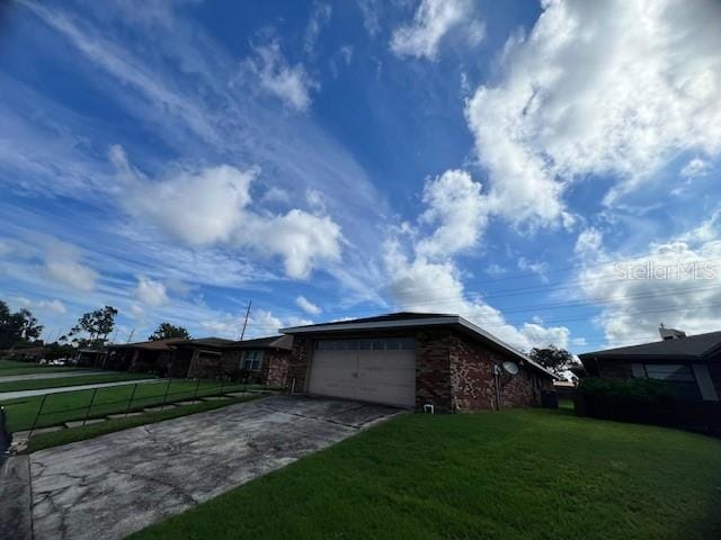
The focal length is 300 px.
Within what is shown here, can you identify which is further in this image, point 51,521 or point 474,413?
point 474,413

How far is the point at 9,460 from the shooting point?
6.81m

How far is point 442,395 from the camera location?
9680 millimetres

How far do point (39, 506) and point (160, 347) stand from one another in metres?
30.3

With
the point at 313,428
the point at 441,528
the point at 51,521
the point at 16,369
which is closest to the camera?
the point at 441,528

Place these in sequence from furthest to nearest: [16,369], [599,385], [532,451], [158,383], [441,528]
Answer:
[16,369]
[158,383]
[599,385]
[532,451]
[441,528]

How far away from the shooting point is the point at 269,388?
1738 centimetres

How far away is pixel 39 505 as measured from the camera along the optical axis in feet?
15.5

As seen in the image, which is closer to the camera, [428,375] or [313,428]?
[313,428]

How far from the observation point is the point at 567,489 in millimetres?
4352

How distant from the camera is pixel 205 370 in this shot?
23.8m

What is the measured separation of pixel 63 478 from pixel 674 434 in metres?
15.2

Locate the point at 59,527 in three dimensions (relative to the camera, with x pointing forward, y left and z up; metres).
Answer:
(4.08, 4.06, -3.46)

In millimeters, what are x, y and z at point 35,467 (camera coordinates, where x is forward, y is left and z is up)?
(6383, 6847, -4165)

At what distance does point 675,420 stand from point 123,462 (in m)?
16.9

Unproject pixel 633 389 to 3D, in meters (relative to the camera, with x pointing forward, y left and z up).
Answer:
(11.55, -10.41, -4.57)

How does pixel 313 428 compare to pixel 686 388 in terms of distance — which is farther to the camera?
pixel 686 388

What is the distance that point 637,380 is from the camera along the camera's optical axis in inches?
472

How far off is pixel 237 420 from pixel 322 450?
4.21m

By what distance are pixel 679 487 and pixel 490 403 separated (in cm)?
769

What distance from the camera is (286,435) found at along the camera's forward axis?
7.54 meters

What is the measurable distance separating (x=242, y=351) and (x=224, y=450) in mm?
17293

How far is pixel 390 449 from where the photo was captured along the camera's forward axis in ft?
20.1
